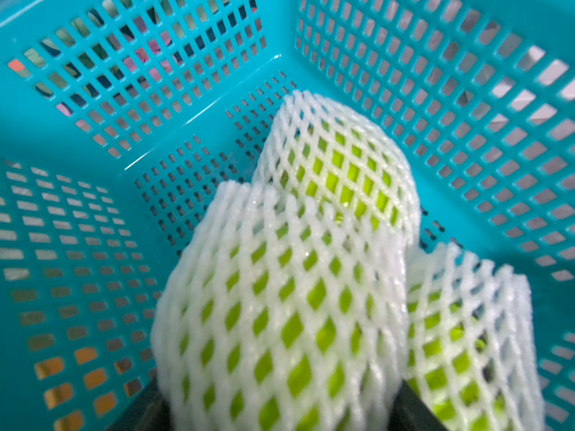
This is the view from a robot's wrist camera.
[INFO] point column 177, row 27 distance from viewpoint (m): 0.175
[INFO] dist point column 444, row 194 to point column 406, row 165 (m): 0.085
[INFO] greater camera distance (point column 249, row 160, point column 497, row 110): point column 249, row 160
